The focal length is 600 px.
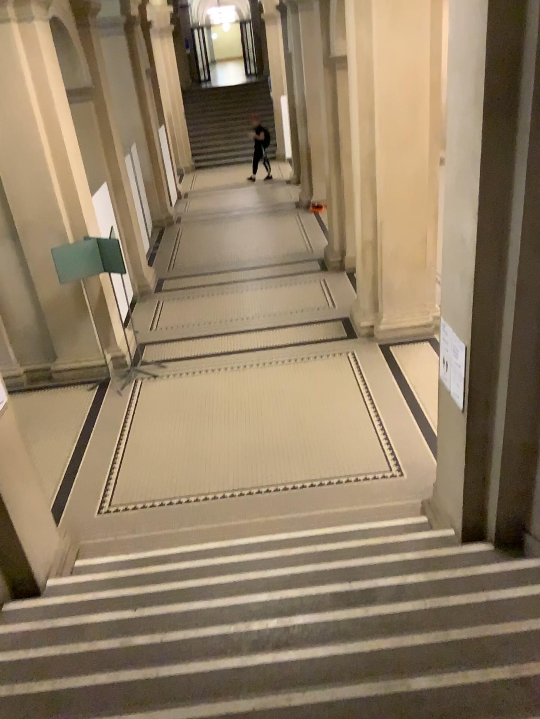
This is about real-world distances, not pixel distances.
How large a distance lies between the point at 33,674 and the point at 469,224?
3220 millimetres

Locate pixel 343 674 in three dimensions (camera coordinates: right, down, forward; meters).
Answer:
(0.33, 1.42, 2.63)

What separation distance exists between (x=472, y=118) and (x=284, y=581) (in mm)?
2867

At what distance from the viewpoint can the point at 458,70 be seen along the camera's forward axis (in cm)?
294

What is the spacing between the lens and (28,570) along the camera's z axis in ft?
13.0

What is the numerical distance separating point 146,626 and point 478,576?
1937 mm

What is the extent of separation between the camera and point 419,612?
122 inches

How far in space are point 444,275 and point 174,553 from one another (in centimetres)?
282

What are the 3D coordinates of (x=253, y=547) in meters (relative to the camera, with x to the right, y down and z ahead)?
(-0.12, 1.47, 4.48)

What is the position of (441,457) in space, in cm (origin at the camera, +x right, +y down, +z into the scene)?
(117, 72, 406)

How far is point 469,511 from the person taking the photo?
3.91m

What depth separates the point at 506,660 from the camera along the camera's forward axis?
8.60 feet

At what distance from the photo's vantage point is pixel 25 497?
12.9 feet

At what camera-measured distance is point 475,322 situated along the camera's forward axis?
3424mm

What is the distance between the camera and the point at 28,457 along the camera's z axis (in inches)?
165

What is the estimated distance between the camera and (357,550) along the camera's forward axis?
4172mm
